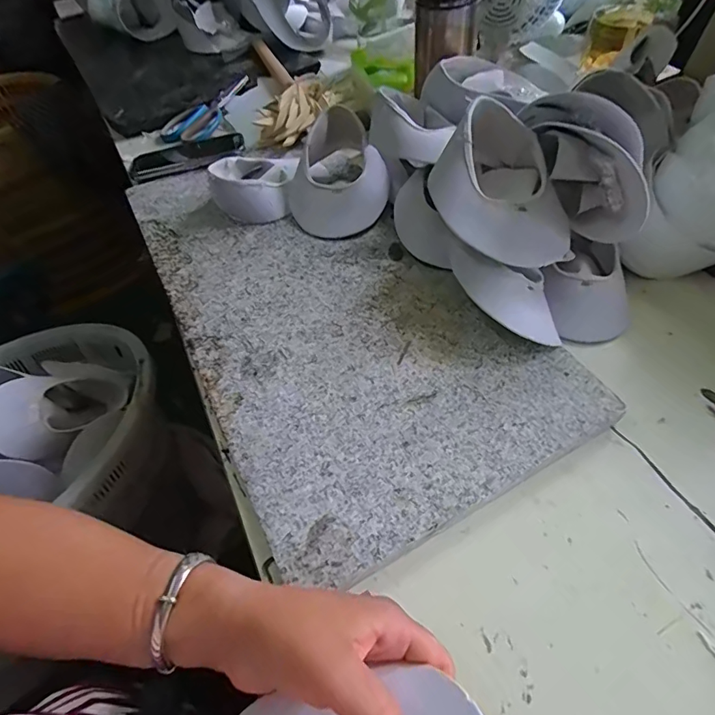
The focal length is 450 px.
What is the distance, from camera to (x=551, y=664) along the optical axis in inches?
11.25

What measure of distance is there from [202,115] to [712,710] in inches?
35.17

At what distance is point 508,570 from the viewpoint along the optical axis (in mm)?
320

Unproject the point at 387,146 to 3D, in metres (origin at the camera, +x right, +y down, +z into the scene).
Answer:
(0.035, -0.245, 0.517)

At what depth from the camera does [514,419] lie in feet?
1.20

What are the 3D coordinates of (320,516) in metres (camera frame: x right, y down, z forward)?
(-0.028, 0.117, 0.329)

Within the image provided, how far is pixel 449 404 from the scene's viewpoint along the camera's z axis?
378mm

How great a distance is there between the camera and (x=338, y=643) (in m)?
0.21

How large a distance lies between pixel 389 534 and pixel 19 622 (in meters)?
0.22

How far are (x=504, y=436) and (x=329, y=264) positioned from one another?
26.6 cm

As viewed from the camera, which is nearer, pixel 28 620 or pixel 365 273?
pixel 28 620

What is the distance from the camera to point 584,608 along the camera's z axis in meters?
0.30

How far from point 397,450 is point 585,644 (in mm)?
175

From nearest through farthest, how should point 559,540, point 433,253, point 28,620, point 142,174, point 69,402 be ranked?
point 28,620 → point 559,540 → point 433,253 → point 142,174 → point 69,402

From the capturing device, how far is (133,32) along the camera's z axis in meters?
0.97

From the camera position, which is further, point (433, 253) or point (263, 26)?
point (263, 26)

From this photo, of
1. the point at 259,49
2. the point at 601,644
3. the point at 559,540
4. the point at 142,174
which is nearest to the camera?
the point at 601,644

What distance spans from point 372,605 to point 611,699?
167 mm

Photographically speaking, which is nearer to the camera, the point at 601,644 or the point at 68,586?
the point at 68,586

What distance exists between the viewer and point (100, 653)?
24.8 centimetres

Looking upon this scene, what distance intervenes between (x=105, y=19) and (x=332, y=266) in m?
0.93

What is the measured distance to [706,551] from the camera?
31.9cm

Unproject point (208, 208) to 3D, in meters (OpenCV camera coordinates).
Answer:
(-0.196, -0.196, 0.585)
